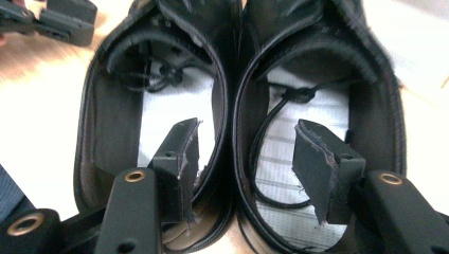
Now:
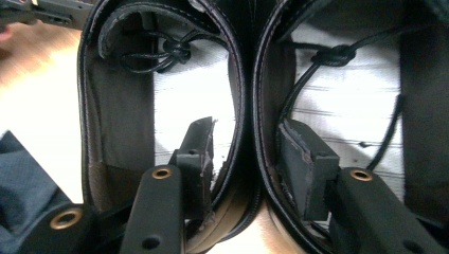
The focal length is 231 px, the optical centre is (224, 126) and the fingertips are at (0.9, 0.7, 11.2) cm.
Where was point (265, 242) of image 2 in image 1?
out of view
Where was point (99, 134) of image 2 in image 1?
[92, 138]
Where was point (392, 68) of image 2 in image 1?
[343, 109]
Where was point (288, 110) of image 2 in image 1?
[260, 136]
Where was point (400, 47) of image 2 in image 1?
[349, 93]
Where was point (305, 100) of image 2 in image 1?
[275, 128]
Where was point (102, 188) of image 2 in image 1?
[92, 185]
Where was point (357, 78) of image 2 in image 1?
[317, 114]
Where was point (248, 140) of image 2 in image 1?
[227, 150]
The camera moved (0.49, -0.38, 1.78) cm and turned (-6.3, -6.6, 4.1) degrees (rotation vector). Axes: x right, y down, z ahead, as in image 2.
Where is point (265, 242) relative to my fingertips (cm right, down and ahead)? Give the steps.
In image 1: out of view, so can't triangulate
Depth by eye ≈ 15.2 cm
Right of the camera = (x − centre x) × depth / focal length = (265 − 224) × 15.2 / 231 = 2.7 cm
Down from the camera = (y − centre y) × depth / focal length = (242 − 126) × 15.2 / 231 = 7.6 cm
Offset = (right, down, depth) − fingertips = (2.7, 7.6, 15.2) − (0.9, 0.7, 11.2) = (1.8, 6.9, 4.0) cm
Between the fingers? no
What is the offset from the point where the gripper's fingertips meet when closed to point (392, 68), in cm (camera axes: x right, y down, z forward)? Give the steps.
In image 1: (343, 109)
Lens distortion: small
Corrected for the turn = (343, 109) rotated by (6.3, 6.6, -4.1) degrees = (379, 71)
Parallax in x = 379 − 392 = -13 px
Pixels from centre = 379 − 224 = 155 px
Depth = (focal length × move right − pixels from centre × move ahead) / parallax = (231 × 0.49 − 155 × 1.78) / (-13) = (113.19 − 275.9) / (-13) = -162.71 / (-13) = 12.5 cm
Right of the camera = (x − centre x) × depth / focal length = (392 − 224) × 12.5 / 231 = 9.1 cm
Down from the camera = (y − centre y) × depth / focal length = (68 − 126) × 12.5 / 231 = -3.1 cm
Offset = (right, down, depth) − fingertips = (9.1, -3.1, 12.5) − (0.9, 0.7, 11.2) = (8.2, -3.8, 1.3) cm
Between the fingers? no
